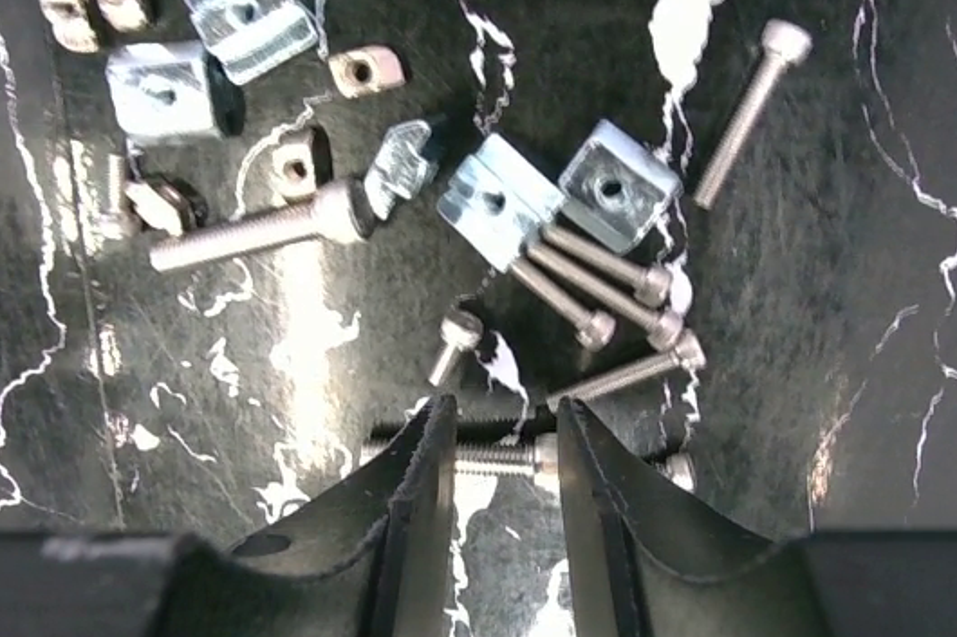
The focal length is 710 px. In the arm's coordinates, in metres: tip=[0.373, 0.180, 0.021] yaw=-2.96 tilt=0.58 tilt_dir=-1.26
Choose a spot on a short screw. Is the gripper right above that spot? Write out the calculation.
Short screw: at (463, 327)
Going straight down, the gripper lands at: (509, 393)
Offset right in the picture ~ -0.009 m
Offset up in the picture ~ 0.017 m
Picture right, in the arm's axes = (cos(yaw), sin(yaw)) = (cos(-2.96), sin(-2.96)) = (-0.984, -0.181)
Picture up, in the arm's axes = (-sin(yaw), cos(yaw)) = (0.181, -0.984)
Move = offset right * picture right + offset up * picture up = -0.009 * (-0.984, -0.181) + 0.017 * (0.181, -0.984) = (0.012, -0.015) m
New position = tip + move = (0.373, 0.180) + (0.012, -0.015) = (0.385, 0.165) m
Length of the move = sqrt(0.012**2 + (-0.015)**2) = 0.019 m
Lined up (within 0.02 m)? 0.019 < 0.02, so yes
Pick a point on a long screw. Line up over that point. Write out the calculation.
Long screw: at (647, 282)
Going straight down, the gripper lands at: (509, 393)
Offset right in the picture ~ 0.029 m
Offset up in the picture ~ 0.028 m
Picture right, in the arm's axes = (cos(yaw), sin(yaw)) = (cos(-2.96), sin(-2.96)) = (-0.984, -0.181)
Picture up, in the arm's axes = (-sin(yaw), cos(yaw)) = (0.181, -0.984)
Move = offset right * picture right + offset up * picture up = 0.029 * (-0.984, -0.181) + 0.028 * (0.181, -0.984) = (-0.023, -0.033) m
New position = tip + move = (0.373, 0.180) + (-0.023, -0.033) = (0.350, 0.147) m
Length of the move = sqrt((-0.023)**2 + (-0.033)**2) = 0.040 m
Already lined up (within 0.02 m)? 0.040 >= 0.02, so no
